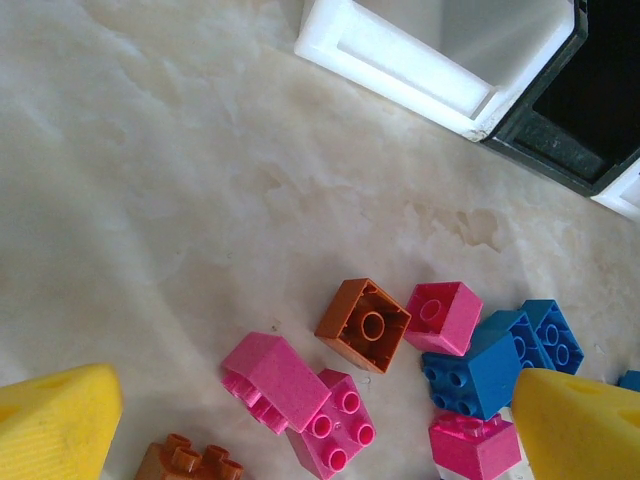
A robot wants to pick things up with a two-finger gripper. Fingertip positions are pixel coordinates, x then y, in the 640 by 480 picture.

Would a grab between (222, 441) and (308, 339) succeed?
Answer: Yes

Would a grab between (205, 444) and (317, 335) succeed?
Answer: Yes

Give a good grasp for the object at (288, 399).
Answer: [[220, 427], [298, 337]]

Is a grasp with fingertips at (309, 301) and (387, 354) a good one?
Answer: Yes

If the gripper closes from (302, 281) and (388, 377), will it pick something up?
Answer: Yes

